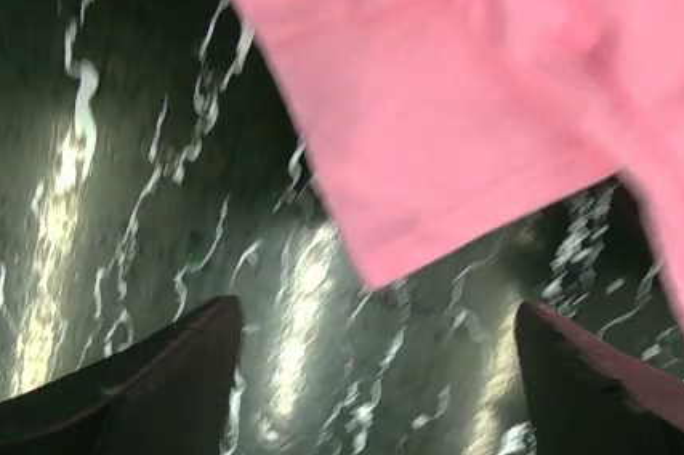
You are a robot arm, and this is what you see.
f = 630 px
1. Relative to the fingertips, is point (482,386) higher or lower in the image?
lower
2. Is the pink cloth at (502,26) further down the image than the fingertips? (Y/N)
N
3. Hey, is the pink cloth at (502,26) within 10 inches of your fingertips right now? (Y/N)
Y
